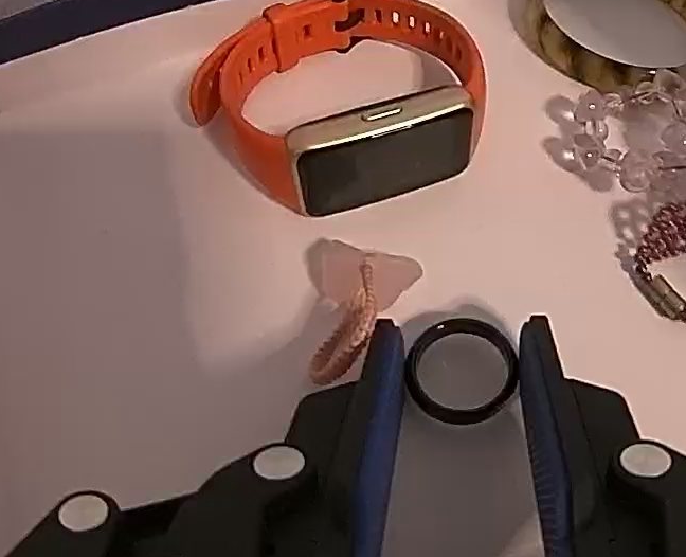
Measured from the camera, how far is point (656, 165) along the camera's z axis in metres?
0.148

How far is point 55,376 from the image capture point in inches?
5.33

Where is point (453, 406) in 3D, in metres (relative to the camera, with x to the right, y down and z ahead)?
(0.022, 0.026, 0.129)

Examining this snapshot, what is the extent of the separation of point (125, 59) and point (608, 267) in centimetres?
14.0

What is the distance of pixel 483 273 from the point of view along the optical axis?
14.2 centimetres

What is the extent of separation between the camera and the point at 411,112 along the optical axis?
0.440ft

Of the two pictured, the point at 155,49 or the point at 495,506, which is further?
the point at 155,49

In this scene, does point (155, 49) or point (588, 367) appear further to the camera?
point (155, 49)

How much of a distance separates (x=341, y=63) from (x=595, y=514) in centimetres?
13.7

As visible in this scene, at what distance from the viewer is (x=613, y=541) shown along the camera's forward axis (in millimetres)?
71

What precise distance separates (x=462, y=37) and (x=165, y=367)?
106 millimetres

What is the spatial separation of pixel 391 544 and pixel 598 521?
5.3 cm

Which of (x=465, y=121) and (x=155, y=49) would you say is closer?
(x=465, y=121)

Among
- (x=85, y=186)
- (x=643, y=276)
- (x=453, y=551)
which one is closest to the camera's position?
(x=453, y=551)

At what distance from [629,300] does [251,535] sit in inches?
3.96

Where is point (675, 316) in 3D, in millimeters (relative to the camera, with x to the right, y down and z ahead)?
(74, 10, 132)

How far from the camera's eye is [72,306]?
14.3cm

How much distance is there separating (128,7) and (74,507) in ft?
0.443

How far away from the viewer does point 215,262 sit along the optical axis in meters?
0.147

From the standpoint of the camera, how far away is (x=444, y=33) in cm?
16.0

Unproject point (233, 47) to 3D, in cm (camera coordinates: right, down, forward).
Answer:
(-2.9, -5.8, 15.8)

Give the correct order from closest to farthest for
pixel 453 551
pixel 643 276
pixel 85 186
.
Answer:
pixel 453 551 → pixel 643 276 → pixel 85 186

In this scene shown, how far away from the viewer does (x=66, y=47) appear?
0.164 m
